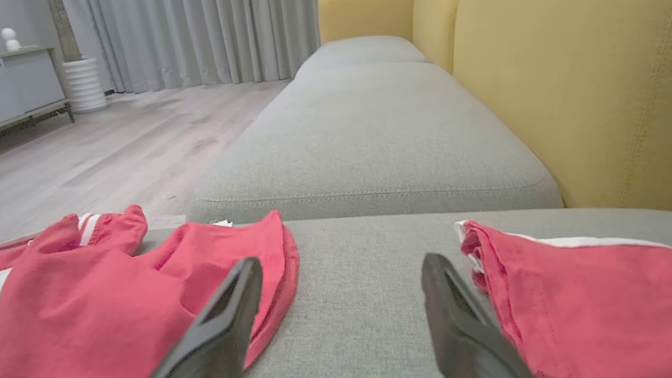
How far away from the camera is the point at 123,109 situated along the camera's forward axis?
10.016 feet

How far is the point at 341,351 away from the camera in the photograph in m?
0.229

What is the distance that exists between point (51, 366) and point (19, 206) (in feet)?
5.442

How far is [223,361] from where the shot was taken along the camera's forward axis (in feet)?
0.251

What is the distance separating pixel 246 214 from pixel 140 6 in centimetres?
361.1

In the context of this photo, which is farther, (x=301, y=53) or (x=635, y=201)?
(x=301, y=53)

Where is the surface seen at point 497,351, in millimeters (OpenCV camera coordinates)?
(31, 31, 74)

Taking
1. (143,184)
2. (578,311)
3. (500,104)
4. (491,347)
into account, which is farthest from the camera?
(143,184)

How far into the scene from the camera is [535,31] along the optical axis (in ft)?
2.414

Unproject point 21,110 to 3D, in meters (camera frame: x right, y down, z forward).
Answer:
(-1.805, -0.448, 2.321)

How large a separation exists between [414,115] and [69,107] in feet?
9.076

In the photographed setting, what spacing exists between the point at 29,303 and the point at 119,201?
4.501 ft

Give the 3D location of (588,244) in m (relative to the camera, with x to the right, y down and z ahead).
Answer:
(0.178, 0.039, 0.277)

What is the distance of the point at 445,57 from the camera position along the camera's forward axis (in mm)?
1561

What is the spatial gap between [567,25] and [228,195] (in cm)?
55.8

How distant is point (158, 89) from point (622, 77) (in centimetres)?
382.5

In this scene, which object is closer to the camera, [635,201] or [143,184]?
[635,201]

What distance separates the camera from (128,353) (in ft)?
0.685

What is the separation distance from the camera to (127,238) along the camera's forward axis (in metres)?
0.364

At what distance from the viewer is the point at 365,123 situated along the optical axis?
730 millimetres

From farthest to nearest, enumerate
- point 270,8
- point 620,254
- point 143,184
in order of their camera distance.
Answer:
1. point 270,8
2. point 143,184
3. point 620,254

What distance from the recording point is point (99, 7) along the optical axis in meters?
3.487

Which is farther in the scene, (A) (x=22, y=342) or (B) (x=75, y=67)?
(B) (x=75, y=67)
